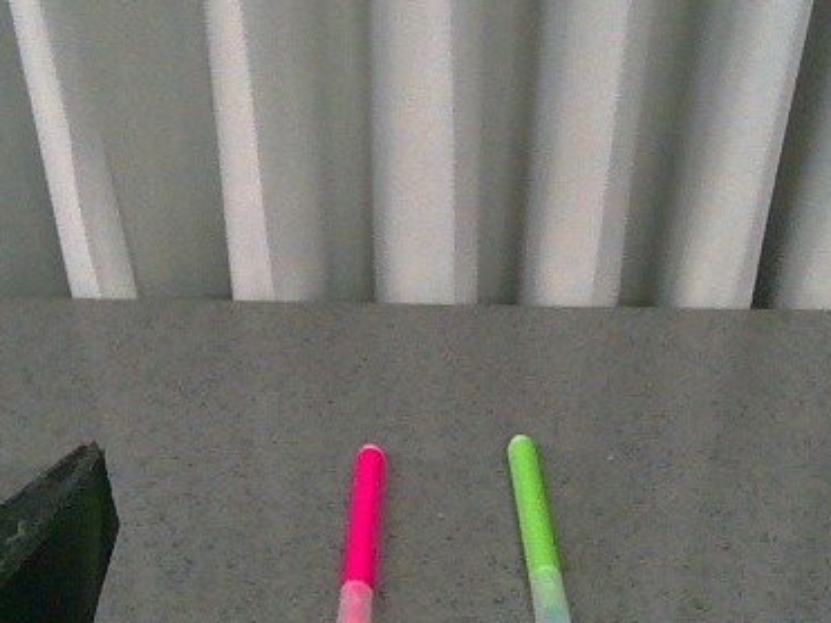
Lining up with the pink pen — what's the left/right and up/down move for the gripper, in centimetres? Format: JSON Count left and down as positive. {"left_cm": 2.4, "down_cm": 26.1}
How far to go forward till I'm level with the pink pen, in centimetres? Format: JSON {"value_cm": 21.4}
